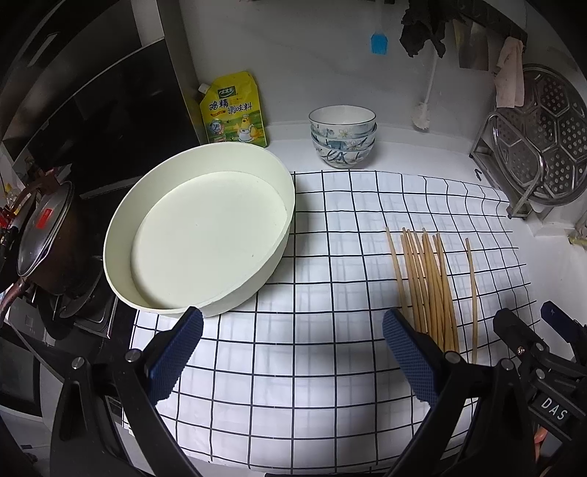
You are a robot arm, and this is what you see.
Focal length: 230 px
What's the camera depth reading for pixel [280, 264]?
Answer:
30 centimetres
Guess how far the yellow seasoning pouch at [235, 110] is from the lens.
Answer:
39 centimetres
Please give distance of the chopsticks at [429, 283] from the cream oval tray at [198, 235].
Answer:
34 centimetres
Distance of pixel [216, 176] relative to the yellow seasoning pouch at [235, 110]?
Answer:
15 centimetres
